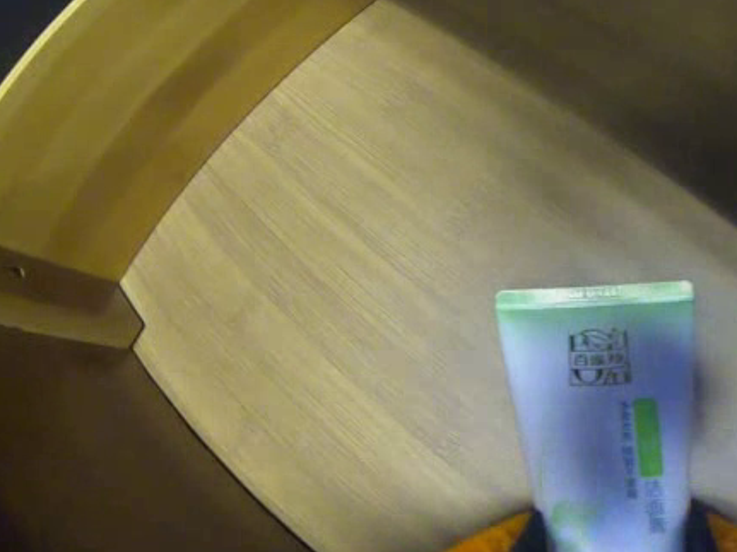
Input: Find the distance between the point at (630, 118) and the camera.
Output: The distance between the lens and the point at (630, 118) is 162 mm.
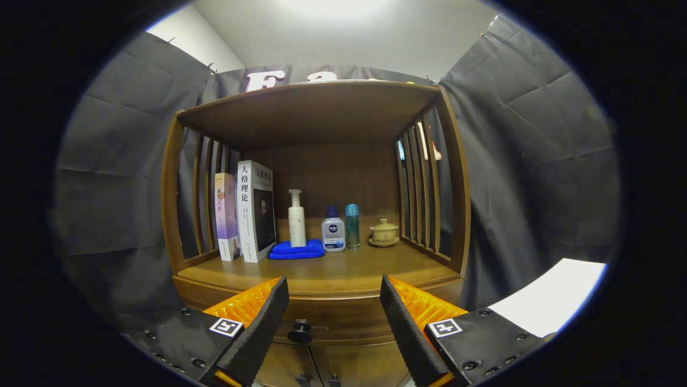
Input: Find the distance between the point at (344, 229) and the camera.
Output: The distance between the lens and the point at (344, 229) is 500 mm.
